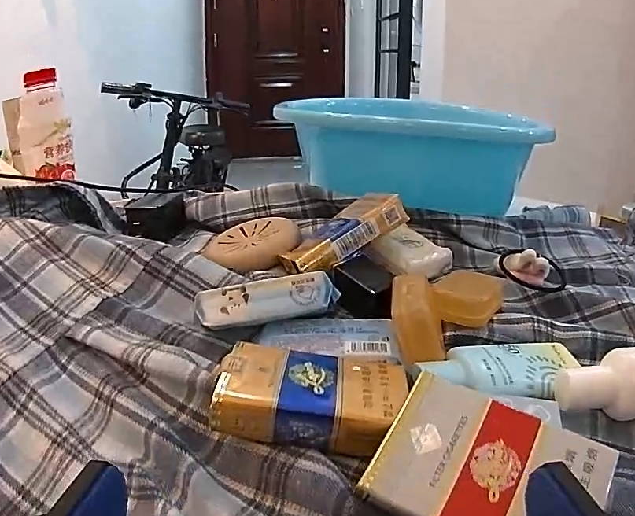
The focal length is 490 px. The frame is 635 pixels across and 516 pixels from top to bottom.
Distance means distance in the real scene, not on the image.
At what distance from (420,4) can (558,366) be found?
248.0 cm

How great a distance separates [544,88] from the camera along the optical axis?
61.39 inches

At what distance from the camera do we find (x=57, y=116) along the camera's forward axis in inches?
18.20

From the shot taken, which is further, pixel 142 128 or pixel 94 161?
pixel 142 128

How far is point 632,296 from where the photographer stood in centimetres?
35.2

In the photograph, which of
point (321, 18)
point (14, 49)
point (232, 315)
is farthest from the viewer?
point (321, 18)

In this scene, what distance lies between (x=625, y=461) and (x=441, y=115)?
1.712 ft

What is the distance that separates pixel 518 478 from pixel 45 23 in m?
1.571

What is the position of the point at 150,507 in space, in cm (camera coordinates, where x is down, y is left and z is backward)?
(9.3, 6.5, -15.9)

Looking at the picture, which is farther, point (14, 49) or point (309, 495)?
point (14, 49)

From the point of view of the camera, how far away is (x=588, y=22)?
57.26 inches

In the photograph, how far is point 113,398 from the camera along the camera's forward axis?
0.712 feet

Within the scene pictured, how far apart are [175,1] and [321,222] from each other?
296.2cm

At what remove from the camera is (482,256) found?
15.70 inches

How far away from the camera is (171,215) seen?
454 mm

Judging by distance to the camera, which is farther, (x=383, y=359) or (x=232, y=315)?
(x=232, y=315)

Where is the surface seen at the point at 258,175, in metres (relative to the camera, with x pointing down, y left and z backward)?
(-0.662, 0.464, -3.783)

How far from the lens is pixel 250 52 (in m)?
3.880

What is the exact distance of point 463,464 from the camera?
0.151 metres

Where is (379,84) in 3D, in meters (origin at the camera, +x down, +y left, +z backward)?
(-1.152, -0.399, -3.036)

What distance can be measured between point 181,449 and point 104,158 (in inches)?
70.32

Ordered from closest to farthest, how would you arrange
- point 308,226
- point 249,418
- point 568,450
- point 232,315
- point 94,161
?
point 568,450, point 249,418, point 232,315, point 308,226, point 94,161

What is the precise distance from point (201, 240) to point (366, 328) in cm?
22.4
